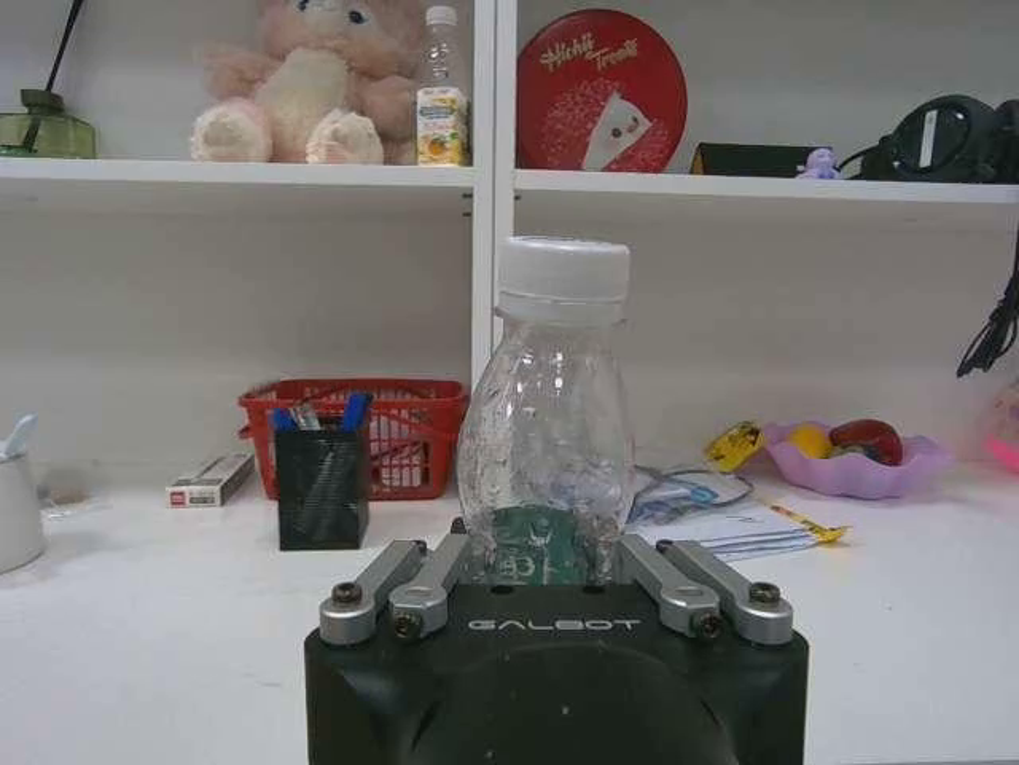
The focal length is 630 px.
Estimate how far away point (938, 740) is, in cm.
31.8
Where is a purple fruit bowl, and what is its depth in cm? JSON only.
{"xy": [857, 477], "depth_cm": 67.0}
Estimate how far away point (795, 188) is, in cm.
57.1
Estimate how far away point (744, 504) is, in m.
0.625
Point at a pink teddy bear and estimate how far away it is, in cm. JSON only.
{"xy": [327, 96], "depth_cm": 63.8}
